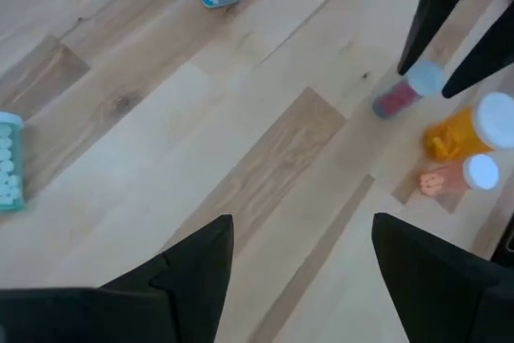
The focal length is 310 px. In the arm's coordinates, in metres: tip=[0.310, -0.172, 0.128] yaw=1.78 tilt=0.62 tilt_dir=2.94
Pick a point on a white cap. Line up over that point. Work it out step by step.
White cap: pixel (480, 170)
Going straight down, the gripper lands at: (241, 235)
Gap right in the picture ≈ 0.164 m
Gap up in the picture ≈ 0.046 m
Picture right, in the arm's axes = (cos(yaw), sin(yaw)) = (cos(1.78), sin(1.78)) = (-0.208, 0.978)
Picture up, in the arm's axes = (-sin(yaw), cos(yaw)) = (-0.978, -0.208)
Move = gap right × picture right + gap up × picture up = 0.164 × (-0.208, 0.978) + 0.046 × (-0.978, -0.208) = (-0.079, 0.151) m
Goal = tip + move = (0.310, -0.172) + (-0.079, 0.151) = (0.231, -0.021) m
Distance to move = √((-0.079)² + 0.151²) = 0.170 m
Lined up already (within 0.02 m)? 0.170 ≥ 0.02, so no
